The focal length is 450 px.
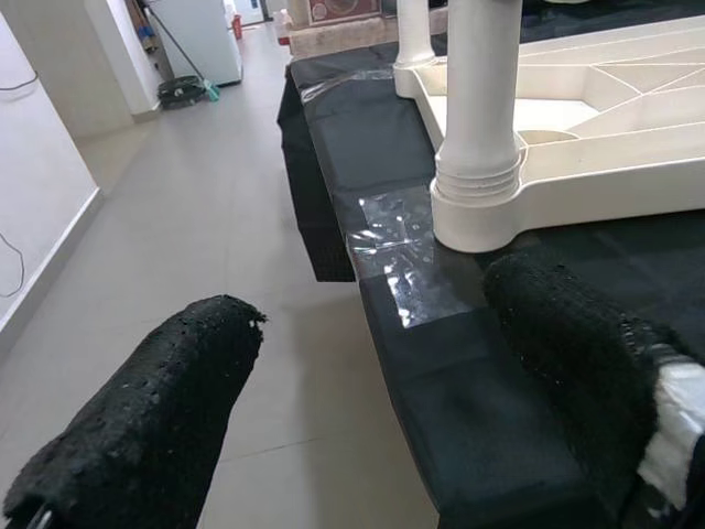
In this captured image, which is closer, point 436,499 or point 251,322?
point 251,322

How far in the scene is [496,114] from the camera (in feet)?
0.761

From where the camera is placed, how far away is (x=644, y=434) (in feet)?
0.200

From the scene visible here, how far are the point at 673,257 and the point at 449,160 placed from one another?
13.0 cm

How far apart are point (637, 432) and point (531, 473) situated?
11.8 cm

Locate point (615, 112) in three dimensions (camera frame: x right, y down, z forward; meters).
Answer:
(0.187, -0.111, 0.326)

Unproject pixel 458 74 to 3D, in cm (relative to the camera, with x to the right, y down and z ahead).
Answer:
(5.1, -9.6, 22.6)

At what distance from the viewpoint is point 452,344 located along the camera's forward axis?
0.221 m

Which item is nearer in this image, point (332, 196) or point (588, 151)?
point (588, 151)

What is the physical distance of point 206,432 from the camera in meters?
0.075

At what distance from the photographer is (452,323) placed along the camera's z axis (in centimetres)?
23.2

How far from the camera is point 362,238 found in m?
0.313

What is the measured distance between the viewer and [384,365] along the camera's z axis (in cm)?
22.4

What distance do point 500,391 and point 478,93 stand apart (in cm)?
14.6

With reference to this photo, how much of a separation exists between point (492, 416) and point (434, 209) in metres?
0.139

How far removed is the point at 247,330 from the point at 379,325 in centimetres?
15.1

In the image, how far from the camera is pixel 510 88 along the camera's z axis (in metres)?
0.229

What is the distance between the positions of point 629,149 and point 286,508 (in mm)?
877

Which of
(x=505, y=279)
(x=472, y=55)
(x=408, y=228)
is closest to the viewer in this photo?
(x=505, y=279)

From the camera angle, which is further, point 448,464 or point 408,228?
point 408,228

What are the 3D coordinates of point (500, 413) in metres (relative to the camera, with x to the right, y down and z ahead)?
(0.059, 0.062, 0.185)

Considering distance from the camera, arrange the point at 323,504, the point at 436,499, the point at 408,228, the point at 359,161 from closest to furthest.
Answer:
the point at 436,499, the point at 408,228, the point at 359,161, the point at 323,504

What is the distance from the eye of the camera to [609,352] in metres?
0.065
